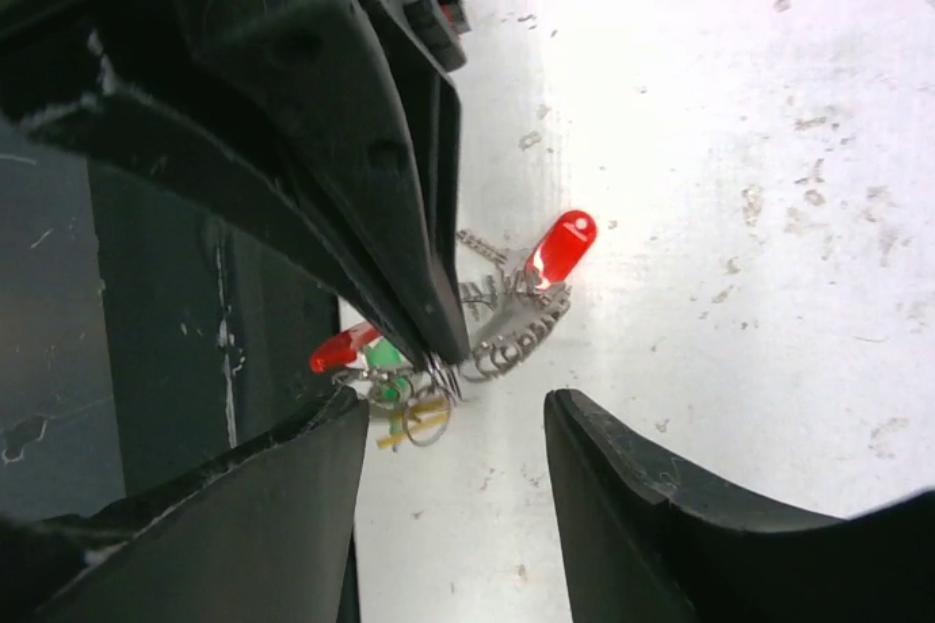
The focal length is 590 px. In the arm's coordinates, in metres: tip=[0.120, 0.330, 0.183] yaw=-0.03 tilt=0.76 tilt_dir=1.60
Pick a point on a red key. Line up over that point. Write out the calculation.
Red key: at (567, 243)
Going straight down, the gripper lands at: (477, 320)
Error right in the picture ≈ 0.048 m
Error up in the picture ≈ 0.041 m
Picture right, in the arm's axes = (cos(yaw), sin(yaw)) = (cos(-0.03), sin(-0.03)) = (1.000, -0.030)
Picture up, in the arm's axes = (-sin(yaw), cos(yaw)) = (0.030, 1.000)
Move = error right * picture right + error up * picture up = 0.048 * (1.000, -0.030) + 0.041 * (0.030, 1.000) = (0.049, 0.040) m
New position = tip + move = (0.120, 0.330) + (0.049, 0.040) = (0.169, 0.370) m
Length of the move = sqrt(0.049^2 + 0.040^2) = 0.063 m
Already lined up (within 0.02 m)? 0.063 >= 0.02, so no
